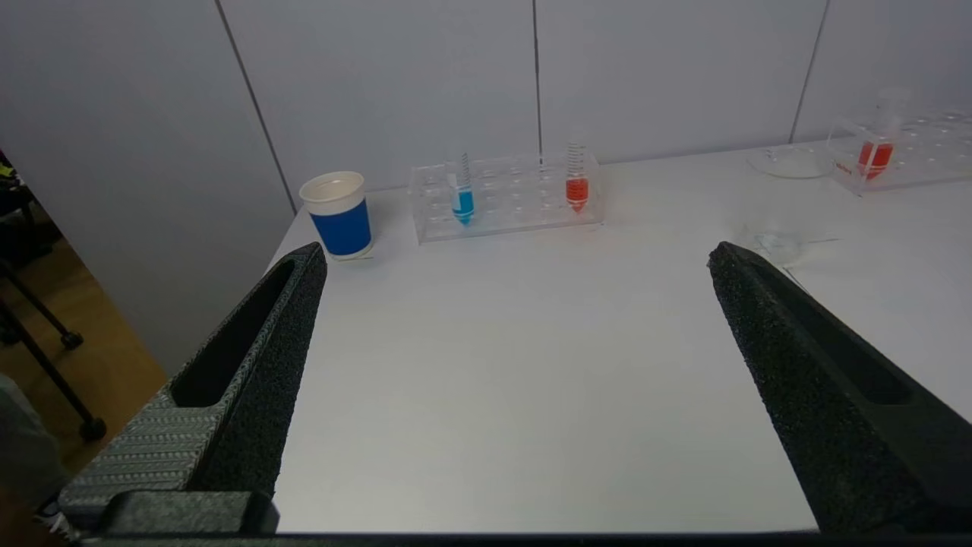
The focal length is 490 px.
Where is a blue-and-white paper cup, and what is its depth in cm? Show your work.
Position in the image: (332, 192)
Edge pixels: (329, 173), (341, 259)
Apparent size = sqrt((341 - 329)**2 + (259 - 173)**2) = 87 px
True size ~ 11.0 cm
Distance from the camera = focal length * true size / apparent size = 490 * 11.0 / 87 = 62.0 cm
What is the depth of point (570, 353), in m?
0.458
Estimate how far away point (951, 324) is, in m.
0.439
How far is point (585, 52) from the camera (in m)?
0.672
